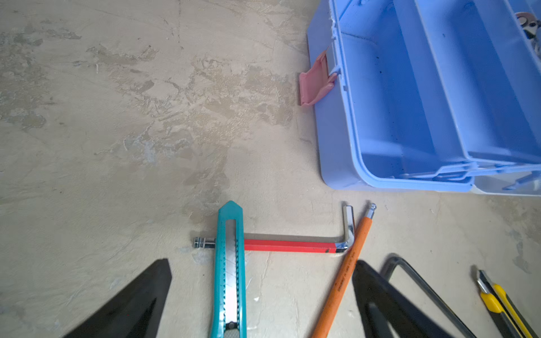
Where is the teal utility knife relative to my fingertips, in my own frame, in cm? Return JSON. Use signs: + is right and up and forward.
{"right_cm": -2.6, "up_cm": -7.7, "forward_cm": 4.8}

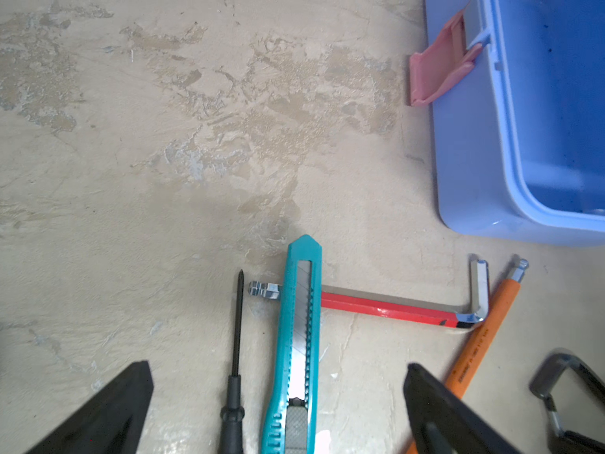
Where is the teal utility knife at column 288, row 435 relative to my fingertips, in my own frame, in cm? Return JSON. Positive means right and up and forward.
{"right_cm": 1.0, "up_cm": -9.1, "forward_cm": 3.0}

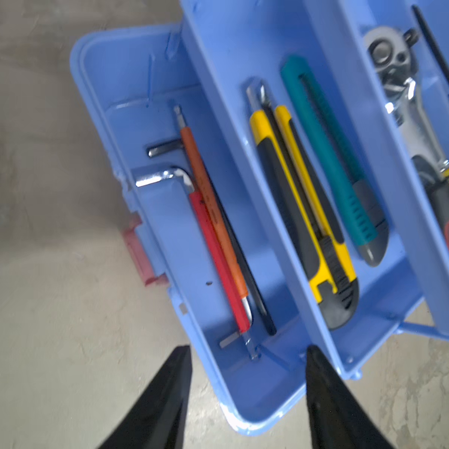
Where is the teal utility knife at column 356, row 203 relative to my fingertips, in my own frame, in cm? Return JSON. Positive means right and up and forward.
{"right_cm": 8.3, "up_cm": 1.3, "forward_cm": 10.7}

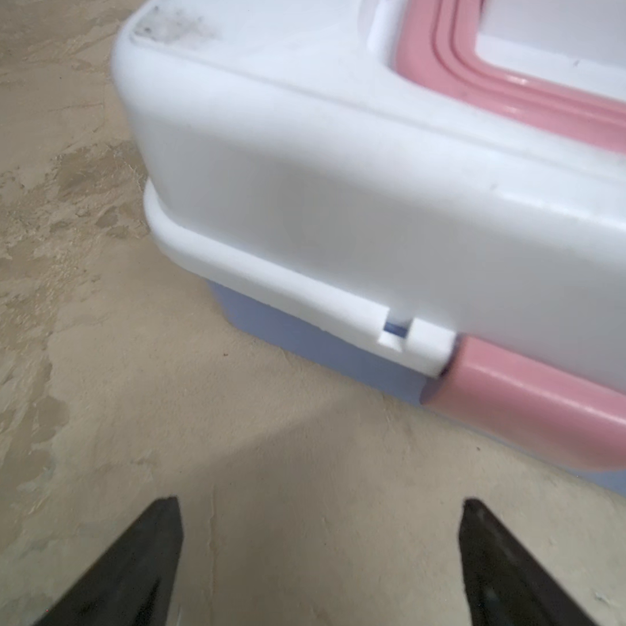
Where is the pink latch at column 577, row 423 relative to my fingertips, in my own frame, in cm? Return JSON. Count right and up and forward as positive.
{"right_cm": 6.2, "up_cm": 2.3, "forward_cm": 0.7}

